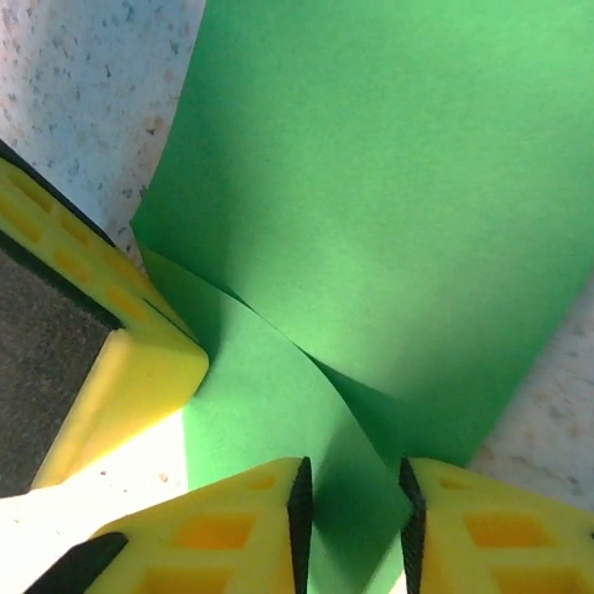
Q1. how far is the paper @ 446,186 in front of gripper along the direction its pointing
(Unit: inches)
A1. About 1.0 inches.

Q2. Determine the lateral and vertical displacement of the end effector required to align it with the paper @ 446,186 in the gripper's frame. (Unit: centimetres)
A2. It's 1.7 centimetres right and 5.1 centimetres up in the gripper's frame.

